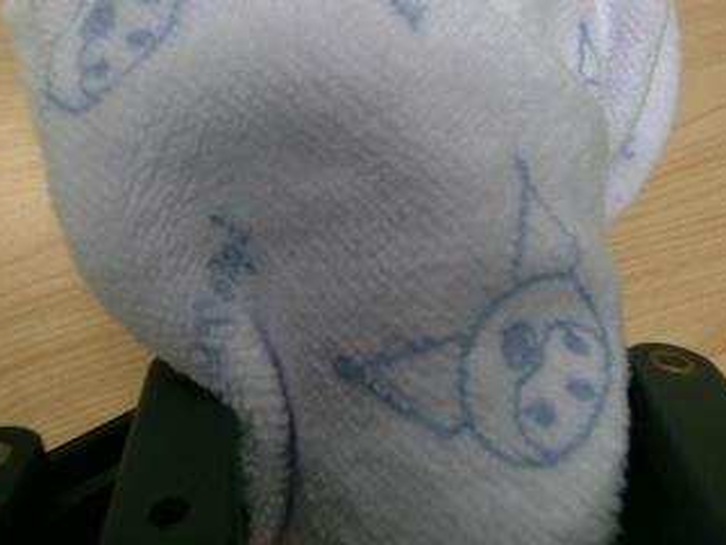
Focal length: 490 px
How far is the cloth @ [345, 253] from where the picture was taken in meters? Relative to the camera, the cloth @ [345, 253] sits at a depth of 0.061 m.
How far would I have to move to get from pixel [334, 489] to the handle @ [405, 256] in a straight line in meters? I can't answer that: there isn't a handle in the photo.
